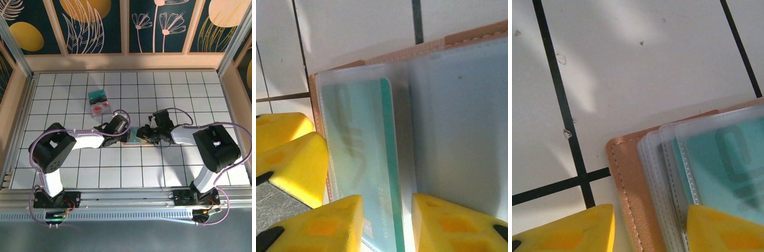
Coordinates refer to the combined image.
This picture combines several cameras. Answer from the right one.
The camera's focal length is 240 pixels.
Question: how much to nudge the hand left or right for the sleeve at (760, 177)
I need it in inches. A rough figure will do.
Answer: Close to 2 in right.

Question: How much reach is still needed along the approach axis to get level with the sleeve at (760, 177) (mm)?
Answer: 17 mm or so.

